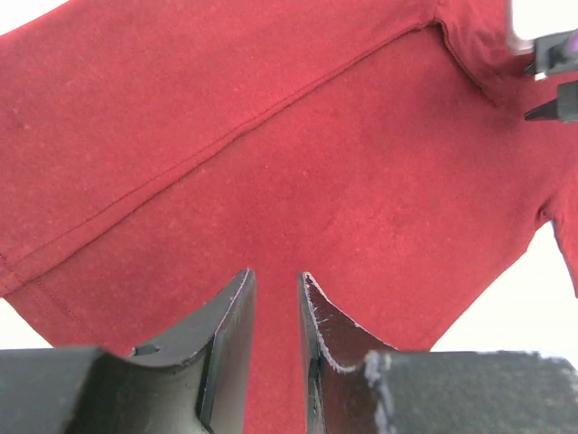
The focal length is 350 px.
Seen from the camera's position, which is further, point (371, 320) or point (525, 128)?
point (525, 128)

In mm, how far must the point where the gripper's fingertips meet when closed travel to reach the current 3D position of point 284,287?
112

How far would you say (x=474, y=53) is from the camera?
0.30m

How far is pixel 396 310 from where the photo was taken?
284 mm

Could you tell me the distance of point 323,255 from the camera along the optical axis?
26.6 cm

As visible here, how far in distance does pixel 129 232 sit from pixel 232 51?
0.467 ft

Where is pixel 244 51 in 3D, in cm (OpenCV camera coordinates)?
(-3.6, -11.8, 24.7)

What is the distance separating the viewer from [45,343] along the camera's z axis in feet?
0.70

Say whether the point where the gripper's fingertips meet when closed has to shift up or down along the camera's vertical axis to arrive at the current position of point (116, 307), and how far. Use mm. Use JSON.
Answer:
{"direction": "down", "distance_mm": 32}

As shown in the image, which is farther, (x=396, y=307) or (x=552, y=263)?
(x=552, y=263)

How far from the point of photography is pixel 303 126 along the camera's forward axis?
26.0 cm

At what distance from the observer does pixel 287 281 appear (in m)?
0.26

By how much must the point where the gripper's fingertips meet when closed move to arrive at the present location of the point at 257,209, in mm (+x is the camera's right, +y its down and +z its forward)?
(-18, -32, 103)

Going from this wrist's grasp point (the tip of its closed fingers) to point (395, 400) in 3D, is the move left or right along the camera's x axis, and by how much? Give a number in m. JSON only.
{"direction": "right", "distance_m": 0.017}

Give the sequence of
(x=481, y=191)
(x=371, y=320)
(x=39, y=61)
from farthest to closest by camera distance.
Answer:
1. (x=481, y=191)
2. (x=371, y=320)
3. (x=39, y=61)

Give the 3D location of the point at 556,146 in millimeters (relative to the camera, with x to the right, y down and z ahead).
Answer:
(249, -69, 331)

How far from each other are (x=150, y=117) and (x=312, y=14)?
0.465ft

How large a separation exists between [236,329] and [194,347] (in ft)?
0.11

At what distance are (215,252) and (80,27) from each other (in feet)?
0.54

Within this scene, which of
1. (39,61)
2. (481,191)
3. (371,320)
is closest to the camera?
(39,61)

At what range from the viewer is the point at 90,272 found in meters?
0.22

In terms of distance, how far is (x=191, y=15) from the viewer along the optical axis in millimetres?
236

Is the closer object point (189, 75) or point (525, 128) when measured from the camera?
point (189, 75)

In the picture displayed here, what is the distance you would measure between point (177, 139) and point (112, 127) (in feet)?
0.13

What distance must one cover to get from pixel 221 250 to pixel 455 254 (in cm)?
19.6

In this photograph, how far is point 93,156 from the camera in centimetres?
22.1

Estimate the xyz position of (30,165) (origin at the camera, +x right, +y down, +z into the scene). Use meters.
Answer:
(-0.160, -0.033, 0.211)
